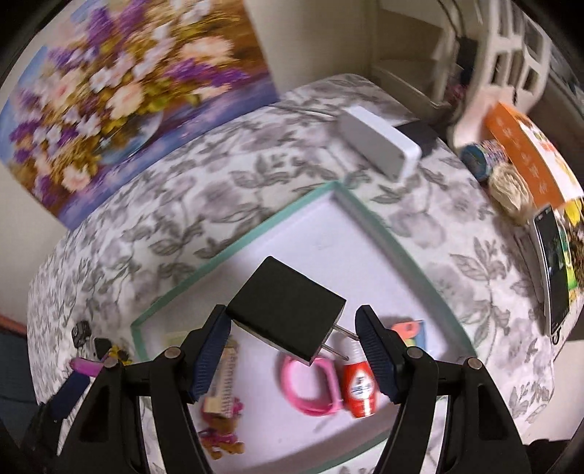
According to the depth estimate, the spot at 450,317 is 0.155 m from the camera.
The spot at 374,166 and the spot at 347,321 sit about 0.188 m from each other.
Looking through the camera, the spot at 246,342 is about 0.205 m away.
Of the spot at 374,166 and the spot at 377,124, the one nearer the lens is the spot at 377,124.
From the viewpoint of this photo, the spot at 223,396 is 0.146 m away.
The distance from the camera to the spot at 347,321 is 0.195 m.
